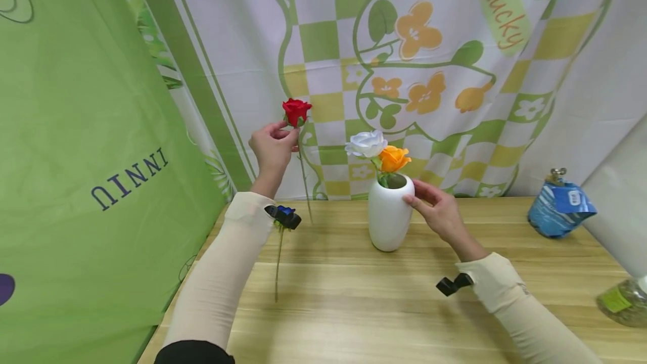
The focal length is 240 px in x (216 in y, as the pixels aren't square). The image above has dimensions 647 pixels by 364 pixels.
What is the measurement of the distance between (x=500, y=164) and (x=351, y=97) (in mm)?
447

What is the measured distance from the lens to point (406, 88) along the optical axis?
0.494m

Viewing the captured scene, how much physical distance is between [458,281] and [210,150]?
0.695 m

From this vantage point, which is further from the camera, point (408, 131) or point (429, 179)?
point (429, 179)

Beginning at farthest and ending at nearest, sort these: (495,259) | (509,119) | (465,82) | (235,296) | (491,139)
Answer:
(491,139)
(509,119)
(465,82)
(495,259)
(235,296)

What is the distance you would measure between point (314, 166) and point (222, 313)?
17.54 inches

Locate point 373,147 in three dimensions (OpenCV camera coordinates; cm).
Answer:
(9.5, -6.8, 43.0)

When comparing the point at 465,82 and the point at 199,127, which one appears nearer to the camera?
the point at 465,82

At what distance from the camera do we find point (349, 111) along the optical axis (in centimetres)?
55.5

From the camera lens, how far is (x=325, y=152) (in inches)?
25.08

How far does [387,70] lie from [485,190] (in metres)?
0.489

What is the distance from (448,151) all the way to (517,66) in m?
0.221

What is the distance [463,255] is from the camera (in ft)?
1.368

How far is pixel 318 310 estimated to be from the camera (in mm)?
531

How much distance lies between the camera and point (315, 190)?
78.7 centimetres

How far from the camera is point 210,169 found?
742mm

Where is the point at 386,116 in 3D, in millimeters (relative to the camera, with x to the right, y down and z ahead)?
(149, -161, 543)

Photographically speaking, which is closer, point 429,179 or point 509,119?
point 509,119

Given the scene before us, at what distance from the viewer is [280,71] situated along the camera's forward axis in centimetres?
50.2

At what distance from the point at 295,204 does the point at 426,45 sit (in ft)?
1.922

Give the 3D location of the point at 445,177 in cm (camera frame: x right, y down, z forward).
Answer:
(33.3, -1.4, 64.2)

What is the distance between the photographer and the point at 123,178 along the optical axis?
1.506 feet

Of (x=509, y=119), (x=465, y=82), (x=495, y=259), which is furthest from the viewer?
(x=509, y=119)
